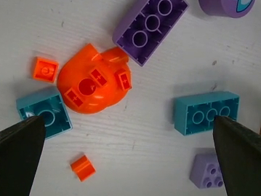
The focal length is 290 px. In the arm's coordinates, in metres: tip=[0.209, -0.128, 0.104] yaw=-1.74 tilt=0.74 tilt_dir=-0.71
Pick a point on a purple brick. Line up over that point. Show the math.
Purple brick: pixel (150, 21)
Where the gripper would land: (87, 86)
Error right in the picture ≈ 0.055 m
Error up in the picture ≈ 0.047 m
Picture right, in the arm's axes = (cos(yaw), sin(yaw)) = (cos(-1.74), sin(-1.74)) = (-0.168, -0.986)
Picture up, in the arm's axes = (-sin(yaw), cos(yaw)) = (0.986, -0.168)
Move = error right × picture right + error up × picture up = 0.055 × (-0.168, -0.986) + 0.047 × (0.986, -0.168) = (0.037, -0.062) m
Target = tip + move = (0.209, -0.128) + (0.037, -0.062) = (0.246, -0.190) m
Distance to move = √(0.037² + (-0.062)²) = 0.072 m
Already lined up (within 0.02 m)? 0.072 ≥ 0.02, so no
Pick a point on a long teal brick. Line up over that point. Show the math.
Long teal brick: pixel (207, 111)
Where the gripper would land: (87, 86)
Error right in the picture ≈ 0.115 m
Error up in the picture ≈ -0.038 m
Picture right, in the arm's axes = (cos(yaw), sin(yaw)) = (cos(-1.74), sin(-1.74)) = (-0.168, -0.986)
Picture up, in the arm's axes = (-sin(yaw), cos(yaw)) = (0.986, -0.168)
Move = error right × picture right + error up × picture up = 0.115 × (-0.168, -0.986) + (-0.038) × (0.986, -0.168) = (-0.057, -0.107) m
Target = tip + move = (0.209, -0.128) + (-0.057, -0.107) = (0.152, -0.235) m
Distance to move = √((-0.057)² + (-0.107)²) = 0.121 m
Already lined up (within 0.02 m)? 0.121 ≥ 0.02, so no
